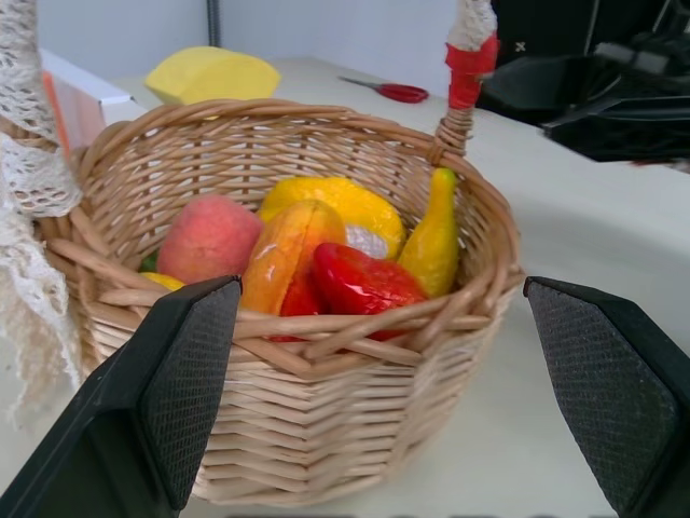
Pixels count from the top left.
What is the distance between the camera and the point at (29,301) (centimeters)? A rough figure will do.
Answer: 13 centimeters.
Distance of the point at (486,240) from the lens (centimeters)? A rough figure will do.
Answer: 20 centimeters.
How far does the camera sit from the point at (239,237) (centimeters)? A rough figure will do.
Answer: 23 centimeters.
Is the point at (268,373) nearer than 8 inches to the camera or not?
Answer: Yes.
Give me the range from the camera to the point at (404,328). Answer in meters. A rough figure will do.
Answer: 0.13 meters.
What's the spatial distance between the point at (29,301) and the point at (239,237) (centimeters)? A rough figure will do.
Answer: 11 centimeters.
